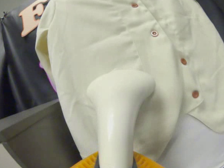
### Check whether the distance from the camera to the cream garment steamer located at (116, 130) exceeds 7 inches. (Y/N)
N

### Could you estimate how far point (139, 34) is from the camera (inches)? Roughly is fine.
roughly 9 inches

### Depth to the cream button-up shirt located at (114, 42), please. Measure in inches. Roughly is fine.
roughly 9 inches

